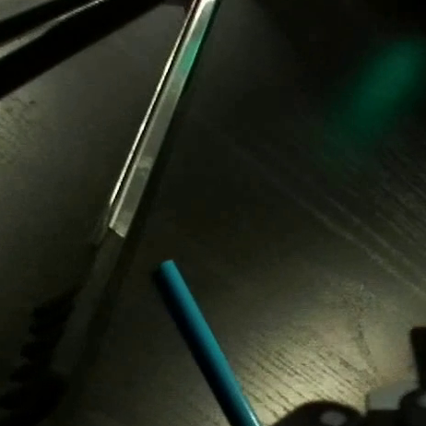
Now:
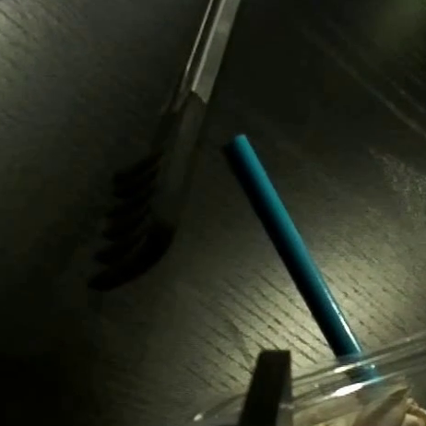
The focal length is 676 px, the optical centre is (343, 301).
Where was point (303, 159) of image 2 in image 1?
[233, 279]
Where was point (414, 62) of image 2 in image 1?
[350, 174]
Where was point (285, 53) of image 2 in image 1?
[217, 176]
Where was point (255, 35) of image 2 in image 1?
[187, 160]
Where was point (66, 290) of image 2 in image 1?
out of view
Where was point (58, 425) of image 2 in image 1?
out of view
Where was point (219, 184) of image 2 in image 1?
[145, 310]
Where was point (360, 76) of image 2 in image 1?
[293, 193]
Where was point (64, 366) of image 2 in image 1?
out of view
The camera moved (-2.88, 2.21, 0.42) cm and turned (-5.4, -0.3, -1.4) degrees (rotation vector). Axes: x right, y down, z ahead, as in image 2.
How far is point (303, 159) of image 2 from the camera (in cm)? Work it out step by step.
Same point in image 1: (233, 279)
Lens distortion: small
With the camera's turn undone = (233, 279) rotated by (5.4, 0.3, 1.4) degrees = (237, 212)
Shift in x = 237 - 303 = -66 px
Pixels from centre = 237 - 343 = -106 px
Depth = (focal length * move right - pixels from centre * move ahead) / shift = (676 * (-2.88) - (-106) * 0.42) / (-66) = (-1946.88 - (-44.52)) / (-66) = -1902.36 / (-66) = 28.8 cm
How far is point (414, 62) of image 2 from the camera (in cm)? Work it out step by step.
Same point in image 1: (350, 174)
Lens distortion: small
With the camera's turn undone = (350, 174) rotated by (5.4, 0.3, 1.4) degrees = (358, 107)
Shift in x = 358 - 414 = -56 px
Pixels from centre = 358 - 343 = 15 px
Depth = (focal length * move right - pixels from centre * move ahead) / shift = (676 * (-2.88) - 15 * 0.42) / (-56) = (-1946.88 - 6.3) / (-56) = -1953.18 / (-56) = 34.9 cm
